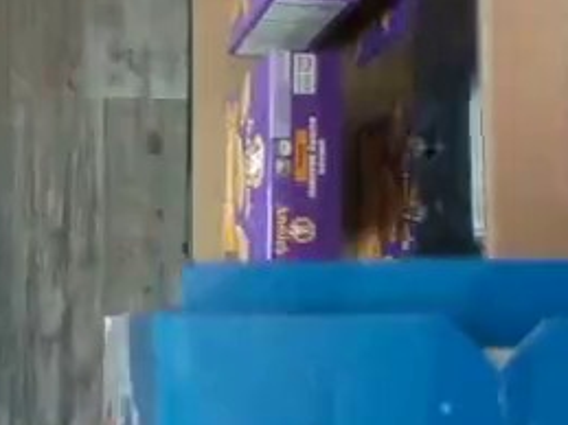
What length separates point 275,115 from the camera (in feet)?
2.628

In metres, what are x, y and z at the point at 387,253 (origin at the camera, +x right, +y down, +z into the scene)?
(0.070, 0.027, 0.907)

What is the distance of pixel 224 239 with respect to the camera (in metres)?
0.954

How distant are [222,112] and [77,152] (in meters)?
0.128

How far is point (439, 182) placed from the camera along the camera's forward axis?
15.55 inches

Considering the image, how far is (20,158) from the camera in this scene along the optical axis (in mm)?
1029

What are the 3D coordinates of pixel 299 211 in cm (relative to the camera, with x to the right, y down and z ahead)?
(0.9, -0.1, 79.9)

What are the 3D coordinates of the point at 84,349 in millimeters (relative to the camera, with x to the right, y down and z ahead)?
(-156, 107, 1027)

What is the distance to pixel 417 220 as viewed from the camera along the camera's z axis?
16.27 inches

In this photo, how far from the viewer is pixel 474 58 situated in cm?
36.8

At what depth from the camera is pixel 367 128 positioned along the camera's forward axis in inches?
37.66

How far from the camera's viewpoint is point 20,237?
3.362 ft

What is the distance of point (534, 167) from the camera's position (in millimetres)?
357

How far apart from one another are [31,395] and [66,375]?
3.1 cm
